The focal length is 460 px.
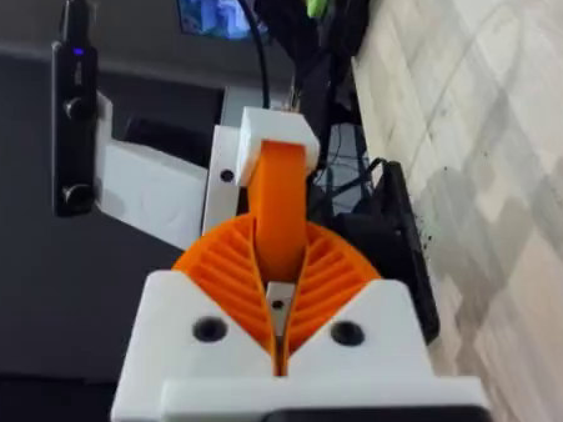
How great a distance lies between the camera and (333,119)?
960mm

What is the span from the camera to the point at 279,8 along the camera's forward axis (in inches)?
38.72

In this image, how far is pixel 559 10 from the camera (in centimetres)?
28.6

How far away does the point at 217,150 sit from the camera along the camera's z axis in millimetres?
265

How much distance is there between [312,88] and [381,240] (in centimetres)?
68.8

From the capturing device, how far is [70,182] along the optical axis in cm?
32.7

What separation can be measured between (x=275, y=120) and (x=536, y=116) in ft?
0.591

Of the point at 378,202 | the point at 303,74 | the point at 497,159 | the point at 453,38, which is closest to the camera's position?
the point at 497,159

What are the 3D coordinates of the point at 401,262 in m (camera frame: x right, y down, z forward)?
(0.110, 0.048, 0.426)

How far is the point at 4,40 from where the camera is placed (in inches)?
116.37

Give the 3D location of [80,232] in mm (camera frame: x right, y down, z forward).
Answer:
(-1038, 113, 2325)

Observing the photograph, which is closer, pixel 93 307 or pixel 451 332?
pixel 451 332

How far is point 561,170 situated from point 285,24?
849 millimetres

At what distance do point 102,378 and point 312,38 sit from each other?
1511 mm

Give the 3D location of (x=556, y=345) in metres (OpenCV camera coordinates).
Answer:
(0.150, 0.074, 0.256)

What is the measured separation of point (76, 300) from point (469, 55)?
2122mm

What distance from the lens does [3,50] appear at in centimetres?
297.0

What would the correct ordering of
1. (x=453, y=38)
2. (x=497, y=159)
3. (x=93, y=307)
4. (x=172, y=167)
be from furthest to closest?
1. (x=93, y=307)
2. (x=453, y=38)
3. (x=497, y=159)
4. (x=172, y=167)

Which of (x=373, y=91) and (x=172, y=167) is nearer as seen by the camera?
(x=172, y=167)

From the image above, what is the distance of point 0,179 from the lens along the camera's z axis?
7.986ft

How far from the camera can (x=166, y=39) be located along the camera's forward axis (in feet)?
10.272

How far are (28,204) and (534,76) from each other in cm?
255.9

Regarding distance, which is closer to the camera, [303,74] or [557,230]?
[557,230]
